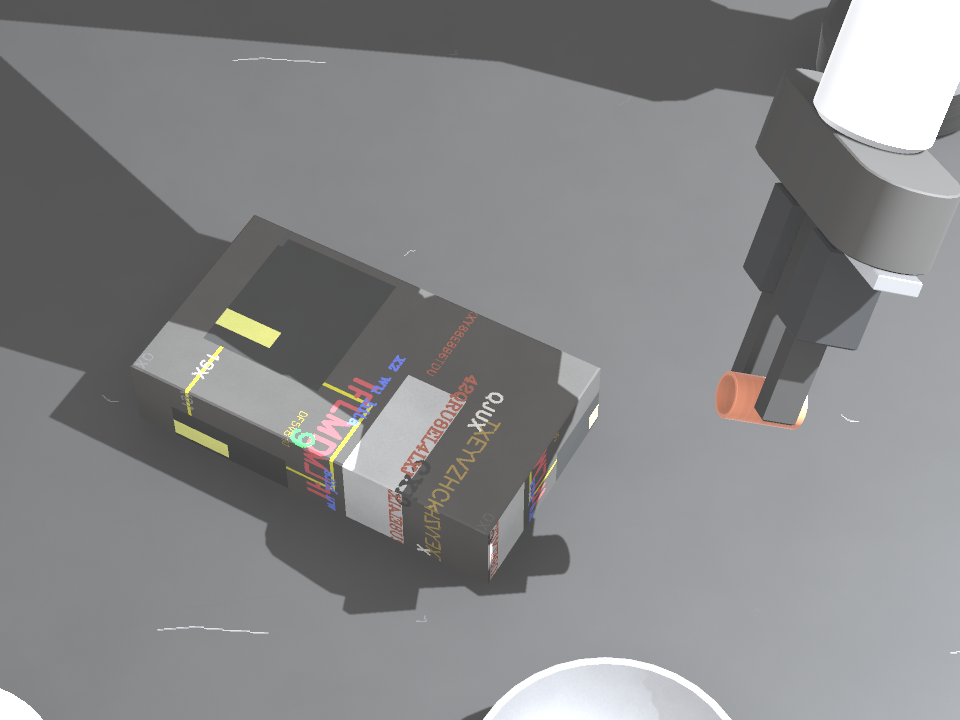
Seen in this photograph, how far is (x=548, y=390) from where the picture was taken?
3.403ft

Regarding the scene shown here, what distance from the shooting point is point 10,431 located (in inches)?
42.21

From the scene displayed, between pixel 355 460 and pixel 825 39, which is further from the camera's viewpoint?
pixel 825 39

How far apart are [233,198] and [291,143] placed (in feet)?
0.143

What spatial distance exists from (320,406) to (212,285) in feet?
0.271

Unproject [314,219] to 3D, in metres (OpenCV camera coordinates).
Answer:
(-0.078, -0.066, 1.146)

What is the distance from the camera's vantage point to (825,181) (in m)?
0.884

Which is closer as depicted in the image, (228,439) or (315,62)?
(228,439)

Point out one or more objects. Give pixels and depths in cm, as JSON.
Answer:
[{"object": "box", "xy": [369, 396], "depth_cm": 103.6}]

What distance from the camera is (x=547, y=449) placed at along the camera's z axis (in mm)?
1022

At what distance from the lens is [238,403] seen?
103.3 centimetres

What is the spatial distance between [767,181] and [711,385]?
12.5cm

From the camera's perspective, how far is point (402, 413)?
1030 mm

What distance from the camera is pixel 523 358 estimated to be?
1.048 m

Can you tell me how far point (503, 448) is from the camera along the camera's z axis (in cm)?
101.9

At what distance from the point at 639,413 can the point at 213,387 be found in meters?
0.188

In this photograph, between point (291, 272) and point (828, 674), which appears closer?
point (828, 674)

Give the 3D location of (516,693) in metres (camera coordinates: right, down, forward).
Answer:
(0.014, 0.131, 0.959)
